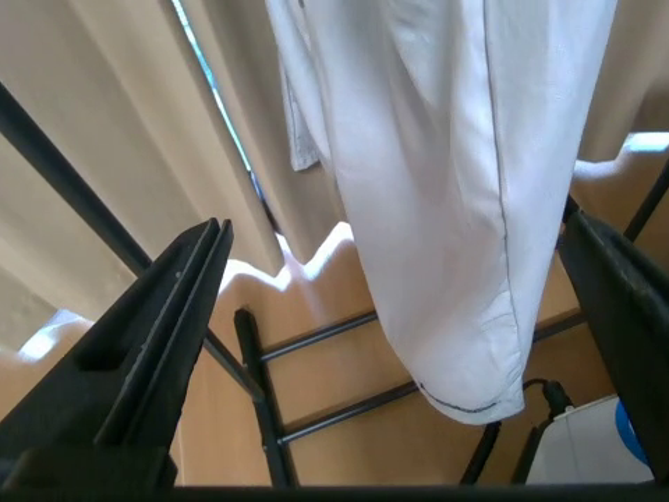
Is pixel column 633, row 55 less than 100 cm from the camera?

yes

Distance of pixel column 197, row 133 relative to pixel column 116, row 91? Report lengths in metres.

Estimated: 0.103 m.

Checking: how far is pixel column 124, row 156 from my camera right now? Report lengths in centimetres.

I'd say 62.8 cm.

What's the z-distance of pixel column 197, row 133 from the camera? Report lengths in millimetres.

The camera is 604 mm from pixel column 197, row 133.

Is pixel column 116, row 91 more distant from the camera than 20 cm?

yes

